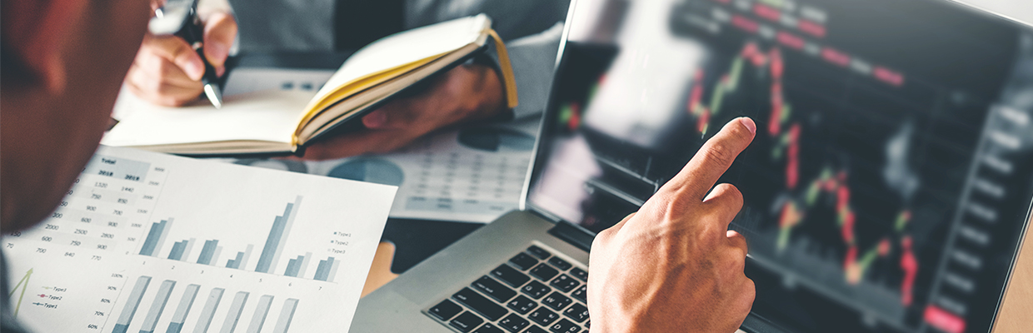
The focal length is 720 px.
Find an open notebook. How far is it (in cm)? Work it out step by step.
Location: (306, 107)
Opposite edges: (107, 144), (501, 42)
Apparent span = sqrt((501 - 107)**2 + (144 - 42)**2) = 407 px
Physical span ~ 25.0 cm
Distance = focal length * physical span / apparent span = 720 * 25.0 / 407 = 44.2 cm
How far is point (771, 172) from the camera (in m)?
0.34
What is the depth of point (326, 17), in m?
0.65
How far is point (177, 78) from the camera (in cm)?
50.5
